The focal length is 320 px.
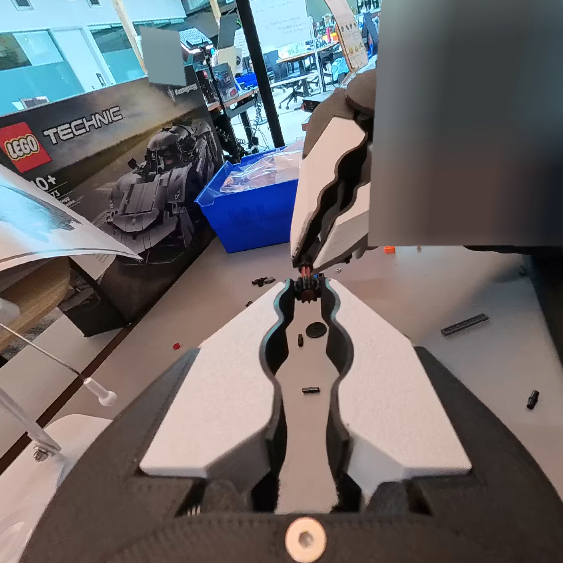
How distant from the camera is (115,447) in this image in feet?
0.218

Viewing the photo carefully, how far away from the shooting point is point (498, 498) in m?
0.051

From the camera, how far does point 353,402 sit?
0.073 metres

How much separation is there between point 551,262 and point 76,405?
54.6 centimetres

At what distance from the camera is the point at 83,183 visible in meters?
0.434

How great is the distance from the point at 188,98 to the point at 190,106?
12 millimetres

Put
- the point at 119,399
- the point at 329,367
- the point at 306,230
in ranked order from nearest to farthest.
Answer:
the point at 306,230
the point at 329,367
the point at 119,399

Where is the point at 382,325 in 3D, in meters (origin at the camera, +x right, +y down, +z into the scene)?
(0.033, 0.015, 0.100)

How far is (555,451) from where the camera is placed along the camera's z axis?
0.643 feet

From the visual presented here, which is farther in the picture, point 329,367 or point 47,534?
point 329,367

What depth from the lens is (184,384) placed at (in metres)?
0.082

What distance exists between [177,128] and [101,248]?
36.4 centimetres

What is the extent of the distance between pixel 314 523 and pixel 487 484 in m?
0.034

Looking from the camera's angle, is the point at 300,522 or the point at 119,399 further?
the point at 119,399

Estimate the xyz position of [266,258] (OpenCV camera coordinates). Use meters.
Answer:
(-0.021, -0.033, 0.535)

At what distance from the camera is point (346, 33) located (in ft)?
5.998

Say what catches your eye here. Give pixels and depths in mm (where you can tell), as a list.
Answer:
- dark flat strip (464,324): 303 mm
- small black gear (307,294): 143 mm
- short red axle (304,268)
- black disc (317,329)
- grey table (465,294): 344 mm

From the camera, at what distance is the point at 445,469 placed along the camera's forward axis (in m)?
0.057
